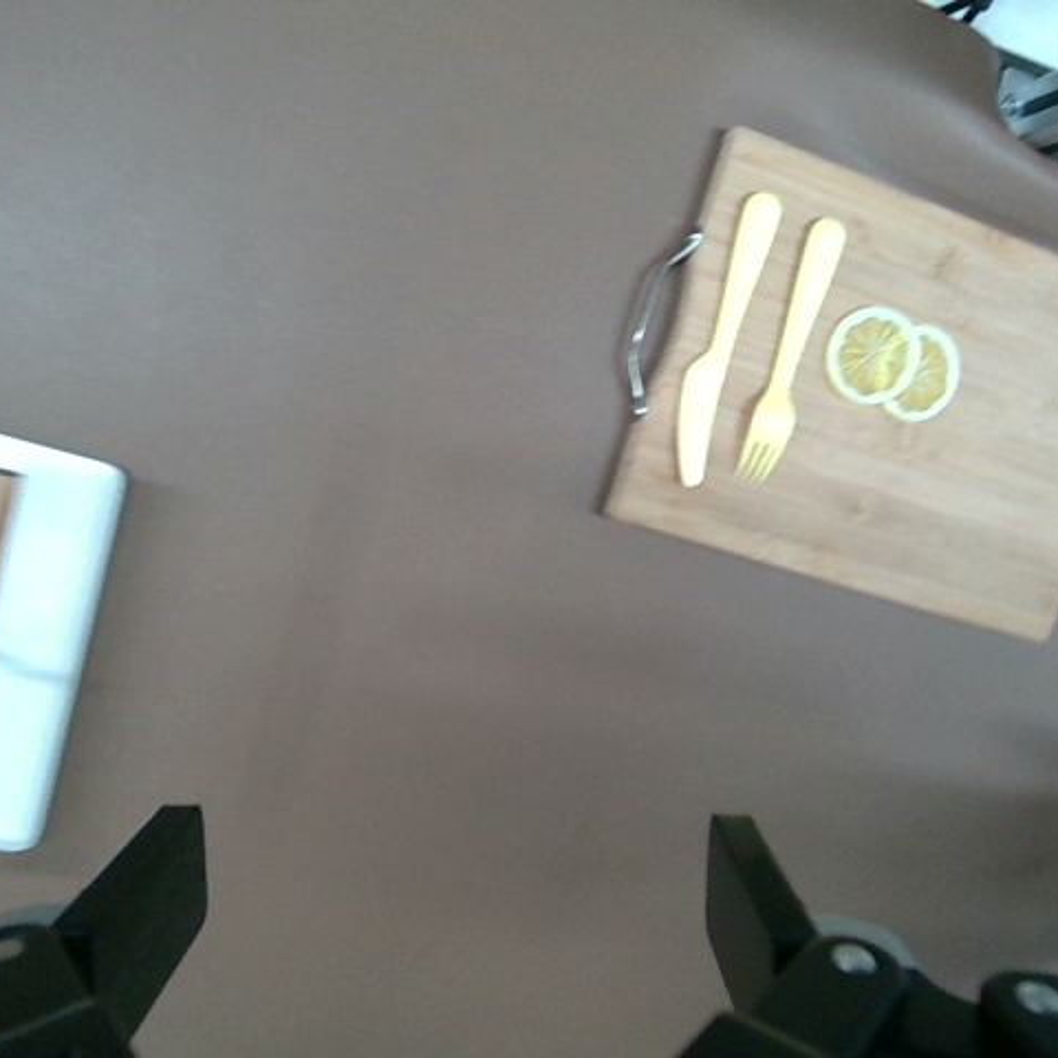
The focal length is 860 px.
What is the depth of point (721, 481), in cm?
53.4
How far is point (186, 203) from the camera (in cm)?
46.4
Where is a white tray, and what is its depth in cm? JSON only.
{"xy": [71, 494], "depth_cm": 47.3}
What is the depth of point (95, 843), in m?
0.517
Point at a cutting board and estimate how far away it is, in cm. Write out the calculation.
Position in the image: (957, 516)
Endpoints: (832, 583), (954, 214)
Span in pixels = sqrt((954 - 832)^2 + (583 - 214)^2) = 389 px
True span ≈ 24.4 cm
Distance = focal length * true span / span in pixels = 860 * 24.4 / 389 = 53.9 cm
